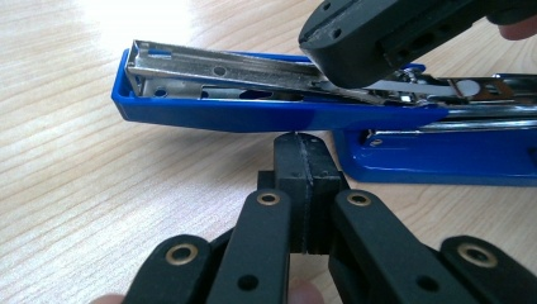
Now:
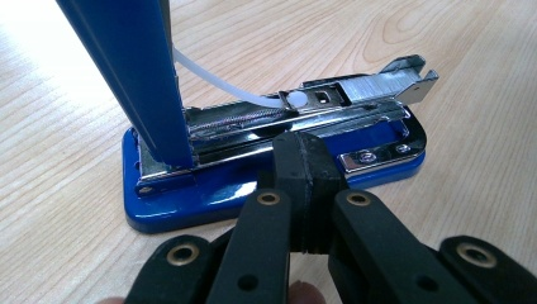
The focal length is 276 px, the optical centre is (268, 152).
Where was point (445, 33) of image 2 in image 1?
out of view
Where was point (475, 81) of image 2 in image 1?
out of view
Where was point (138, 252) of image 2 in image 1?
hidden
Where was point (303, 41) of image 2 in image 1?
[468, 33]
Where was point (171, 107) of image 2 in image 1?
moved
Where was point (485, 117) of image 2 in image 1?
out of view
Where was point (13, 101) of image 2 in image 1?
[219, 44]
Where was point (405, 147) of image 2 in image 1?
out of view
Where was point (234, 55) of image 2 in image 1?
hidden
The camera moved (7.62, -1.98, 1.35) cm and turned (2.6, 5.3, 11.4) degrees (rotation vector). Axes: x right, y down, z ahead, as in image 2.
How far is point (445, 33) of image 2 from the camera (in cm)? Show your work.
Match in image 1: out of view, so can't triangulate
Depth ≈ 20.3 cm
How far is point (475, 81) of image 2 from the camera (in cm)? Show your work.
Match in image 1: out of view, so can't triangulate
Depth ≈ 17.4 cm
